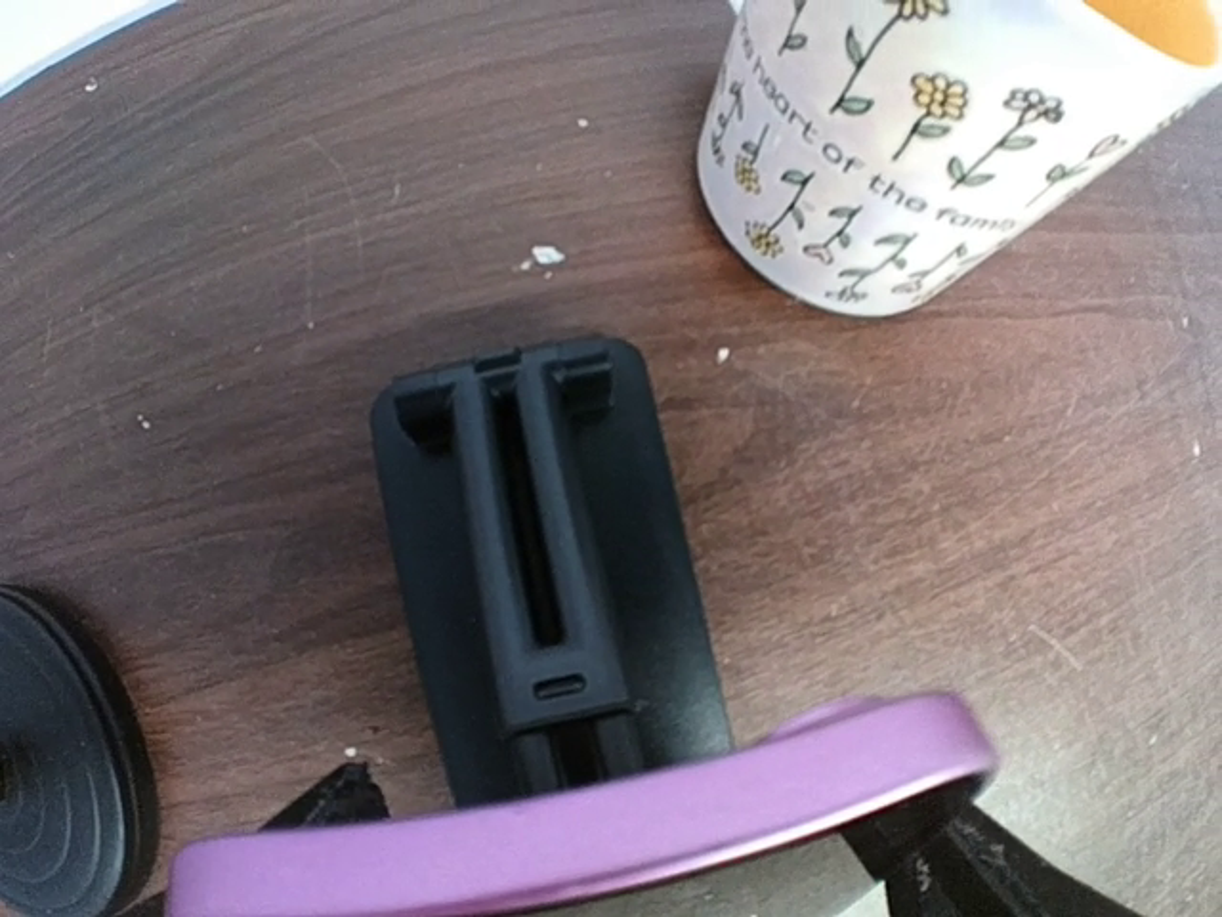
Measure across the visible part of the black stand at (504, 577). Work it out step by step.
Real size ≈ 6.9 cm
Edge pixels: (405, 600), (684, 537)
Size in the image = √((684 − 405)² + (600 − 537)²) = 286 px
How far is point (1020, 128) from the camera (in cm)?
8.1
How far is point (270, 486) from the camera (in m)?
0.153
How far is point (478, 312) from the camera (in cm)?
16.4
